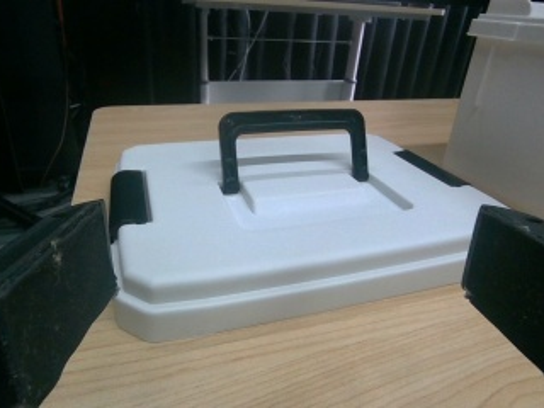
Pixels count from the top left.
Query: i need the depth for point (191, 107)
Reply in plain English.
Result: Approximately 0.517 m.
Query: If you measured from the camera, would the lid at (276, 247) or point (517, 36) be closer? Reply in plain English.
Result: It looks like the lid at (276, 247) is nearer.
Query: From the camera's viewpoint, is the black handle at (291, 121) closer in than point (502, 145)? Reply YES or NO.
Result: YES
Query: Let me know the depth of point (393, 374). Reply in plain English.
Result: About 0.156 m.
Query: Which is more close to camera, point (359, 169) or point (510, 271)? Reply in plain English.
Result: point (510, 271)
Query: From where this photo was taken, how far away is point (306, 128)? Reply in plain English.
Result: Approximately 0.252 m.
